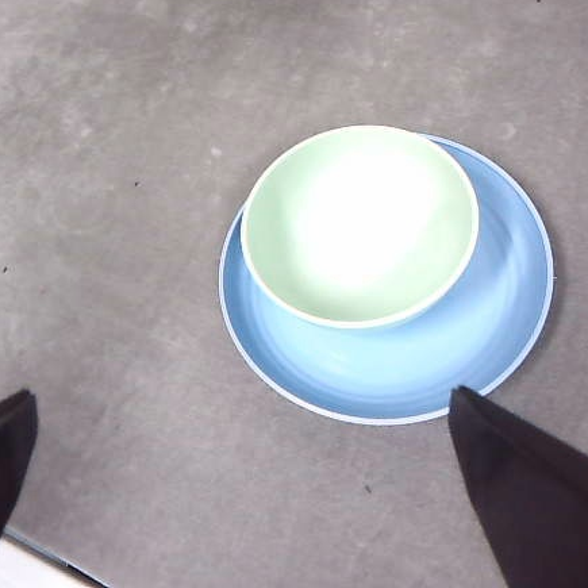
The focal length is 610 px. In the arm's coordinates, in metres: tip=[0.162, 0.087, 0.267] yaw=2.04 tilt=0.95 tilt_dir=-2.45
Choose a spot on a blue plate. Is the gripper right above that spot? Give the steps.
Blue plate: pixel (389, 375)
Spot straight below the gripper: (378, 547)
Offset right in the picture ~ 0.018 m
Offset up in the picture ~ 0.093 m
Picture right, in the arm's axes = (cos(yaw), sin(yaw)) = (cos(2.04), sin(2.04)) = (-0.452, 0.892)
Picture up, in the arm's axes = (-sin(yaw), cos(yaw)) = (-0.892, -0.452)
Move = offset right * picture right + offset up * picture up = 0.018 * (-0.452, 0.892) + 0.093 * (-0.892, -0.452) = (-0.091, -0.026) m
Target = tip + move = (0.162, 0.087) + (-0.091, -0.026) = (0.071, 0.061) m
Distance to move = sqrt((-0.091)**2 + (-0.026)**2) = 0.095 m
Lined up (within 0.02 m)? 0.095 >= 0.02, so no
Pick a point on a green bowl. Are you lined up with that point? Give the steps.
Green bowl: pixel (360, 222)
Spot straight below the gripper: (378, 547)
Offset right in the picture ~ 0.011 m, ignoring height (the point only appears left of the landing spot because of the viewpoint)
Offset up in the picture ~ 0.203 m
Picture right, in the arm's axes = (cos(yaw), sin(yaw)) = (cos(2.04), sin(2.04)) = (-0.452, 0.892)
Picture up, in the arm's axes = (-sin(yaw), cos(yaw)) = (-0.892, -0.452)
Move = offset right * picture right + offset up * picture up = 0.011 * (-0.452, 0.892) + 0.203 * (-0.892, -0.452) = (-0.186, -0.082) m
Target = tip + move = (0.162, 0.087) + (-0.186, -0.082) = (-0.024, 0.005) m
Distance to move = sqrt((-0.186)**2 + (-0.082)**2) = 0.203 m
Lined up (within 0.02 m)? 0.203 >= 0.02, so no
